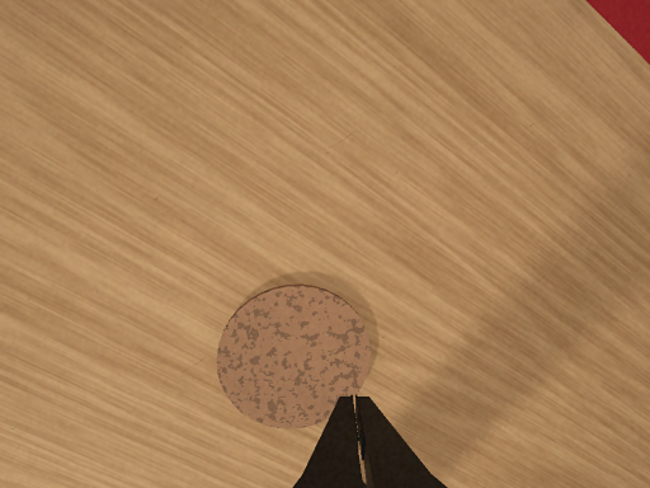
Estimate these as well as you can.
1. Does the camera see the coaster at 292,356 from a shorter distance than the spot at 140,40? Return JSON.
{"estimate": false}
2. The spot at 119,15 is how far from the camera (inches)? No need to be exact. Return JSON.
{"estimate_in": 7}
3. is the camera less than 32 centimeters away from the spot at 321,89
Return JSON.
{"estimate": true}
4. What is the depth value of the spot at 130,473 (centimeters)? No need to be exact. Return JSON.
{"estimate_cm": 23}
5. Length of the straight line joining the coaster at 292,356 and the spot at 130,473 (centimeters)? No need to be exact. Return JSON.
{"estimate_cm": 12}
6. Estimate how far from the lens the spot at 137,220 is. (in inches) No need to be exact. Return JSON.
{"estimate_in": 8}
